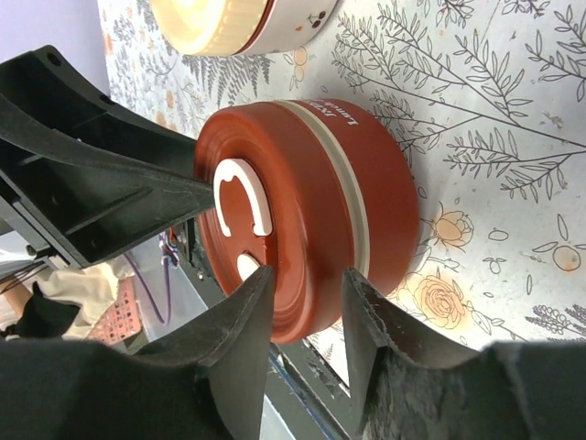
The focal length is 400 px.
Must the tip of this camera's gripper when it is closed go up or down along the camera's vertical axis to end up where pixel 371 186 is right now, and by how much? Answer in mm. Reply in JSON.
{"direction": "up", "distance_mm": 34}

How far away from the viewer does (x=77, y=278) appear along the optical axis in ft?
2.704

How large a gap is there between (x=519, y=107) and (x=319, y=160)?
2.92 inches

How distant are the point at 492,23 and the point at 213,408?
151 millimetres

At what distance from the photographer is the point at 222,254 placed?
0.737ft

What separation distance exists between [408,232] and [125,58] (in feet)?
1.667

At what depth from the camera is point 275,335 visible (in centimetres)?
18.6

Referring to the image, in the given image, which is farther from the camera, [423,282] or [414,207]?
[423,282]

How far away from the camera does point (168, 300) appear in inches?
23.63

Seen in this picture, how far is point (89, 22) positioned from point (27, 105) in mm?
531

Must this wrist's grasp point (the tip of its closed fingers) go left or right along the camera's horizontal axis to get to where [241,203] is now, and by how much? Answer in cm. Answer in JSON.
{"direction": "left", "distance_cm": 2.9}

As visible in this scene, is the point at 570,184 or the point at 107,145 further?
the point at 107,145

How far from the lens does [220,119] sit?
17.8cm

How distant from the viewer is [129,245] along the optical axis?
21.7 cm

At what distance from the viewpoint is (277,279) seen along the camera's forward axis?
17.7 centimetres

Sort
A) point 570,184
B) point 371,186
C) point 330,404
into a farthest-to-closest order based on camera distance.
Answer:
point 330,404, point 371,186, point 570,184

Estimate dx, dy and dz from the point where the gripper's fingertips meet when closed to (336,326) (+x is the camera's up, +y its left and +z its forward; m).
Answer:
(-0.053, -0.024, 0.119)

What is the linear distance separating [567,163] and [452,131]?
0.046m

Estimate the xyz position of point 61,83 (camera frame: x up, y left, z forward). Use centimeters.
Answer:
(7.4, 12.6, 22.1)

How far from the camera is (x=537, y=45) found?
0.419 ft

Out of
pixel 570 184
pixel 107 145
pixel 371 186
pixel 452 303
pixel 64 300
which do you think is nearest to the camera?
pixel 570 184

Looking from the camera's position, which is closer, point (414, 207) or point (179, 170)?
point (414, 207)

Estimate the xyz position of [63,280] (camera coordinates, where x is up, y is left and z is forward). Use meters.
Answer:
(-0.123, 0.467, 0.821)

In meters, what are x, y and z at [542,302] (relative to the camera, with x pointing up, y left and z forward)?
(-0.032, -0.095, 0.146)

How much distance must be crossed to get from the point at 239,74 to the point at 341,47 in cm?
11.4

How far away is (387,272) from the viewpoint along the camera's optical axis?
0.172 meters

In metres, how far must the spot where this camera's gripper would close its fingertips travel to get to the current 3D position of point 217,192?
0.072
